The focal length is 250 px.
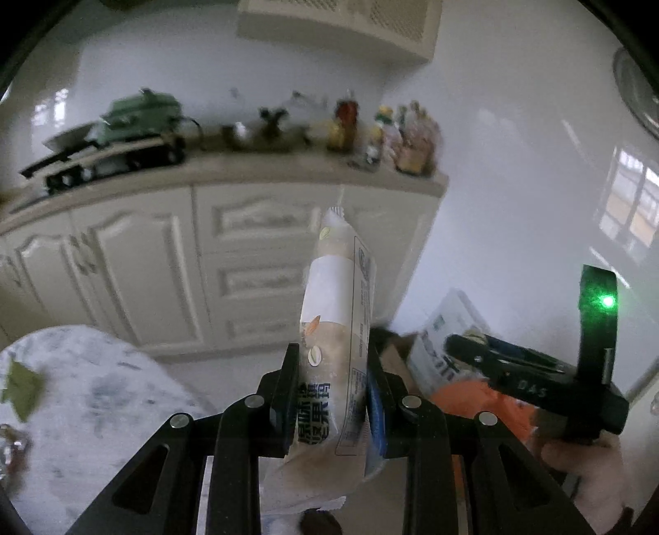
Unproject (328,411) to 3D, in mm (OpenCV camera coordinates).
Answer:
(-2, 44, 89)

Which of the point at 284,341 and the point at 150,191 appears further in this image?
the point at 284,341

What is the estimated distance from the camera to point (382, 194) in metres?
0.773

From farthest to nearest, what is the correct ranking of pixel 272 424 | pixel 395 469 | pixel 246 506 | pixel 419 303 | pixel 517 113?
pixel 419 303 > pixel 395 469 > pixel 517 113 > pixel 272 424 > pixel 246 506

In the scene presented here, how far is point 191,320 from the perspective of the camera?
0.824 m

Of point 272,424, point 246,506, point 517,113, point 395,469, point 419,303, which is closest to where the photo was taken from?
point 246,506

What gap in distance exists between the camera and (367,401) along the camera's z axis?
9.6cm

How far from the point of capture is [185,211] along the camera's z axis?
1.929ft

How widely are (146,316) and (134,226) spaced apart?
0.337 m

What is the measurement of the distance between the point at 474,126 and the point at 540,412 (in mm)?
866

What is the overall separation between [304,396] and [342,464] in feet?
0.106

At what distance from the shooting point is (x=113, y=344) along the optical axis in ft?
0.721

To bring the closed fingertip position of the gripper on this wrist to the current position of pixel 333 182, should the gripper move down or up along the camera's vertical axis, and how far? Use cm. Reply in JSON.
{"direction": "up", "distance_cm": 34.0}

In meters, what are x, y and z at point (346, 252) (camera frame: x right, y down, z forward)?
(0.006, -0.018, 0.121)

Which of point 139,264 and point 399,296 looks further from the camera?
point 399,296

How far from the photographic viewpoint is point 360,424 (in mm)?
94

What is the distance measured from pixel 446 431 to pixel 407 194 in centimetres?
85.2

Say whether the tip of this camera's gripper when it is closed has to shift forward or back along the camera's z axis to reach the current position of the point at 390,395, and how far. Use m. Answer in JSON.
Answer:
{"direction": "back", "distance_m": 0.046}

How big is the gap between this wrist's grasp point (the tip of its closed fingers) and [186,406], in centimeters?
16.4

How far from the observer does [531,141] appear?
483mm

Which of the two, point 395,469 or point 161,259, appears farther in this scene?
point 395,469

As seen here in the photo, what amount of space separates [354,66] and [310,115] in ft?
1.084

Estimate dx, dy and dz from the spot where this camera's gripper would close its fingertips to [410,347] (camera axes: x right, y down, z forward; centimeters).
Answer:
(30.1, 18.2, 84.7)

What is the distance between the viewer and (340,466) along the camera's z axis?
0.087 m

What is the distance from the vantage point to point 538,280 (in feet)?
1.846

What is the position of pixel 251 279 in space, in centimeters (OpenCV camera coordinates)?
(-26.0, -4.1, 81.2)

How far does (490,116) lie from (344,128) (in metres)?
0.565
